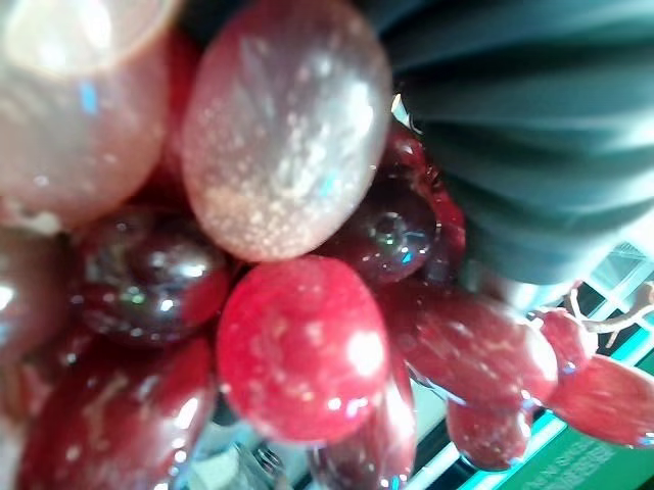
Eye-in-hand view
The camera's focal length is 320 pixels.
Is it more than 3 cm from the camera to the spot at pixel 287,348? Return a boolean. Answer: true
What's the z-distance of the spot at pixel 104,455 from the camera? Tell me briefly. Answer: That's 6.1 cm.
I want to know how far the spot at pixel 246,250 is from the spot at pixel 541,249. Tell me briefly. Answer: Roughly 5.8 cm in a straight line.
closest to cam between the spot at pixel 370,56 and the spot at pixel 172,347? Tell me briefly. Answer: The spot at pixel 370,56 is nearer the lens.
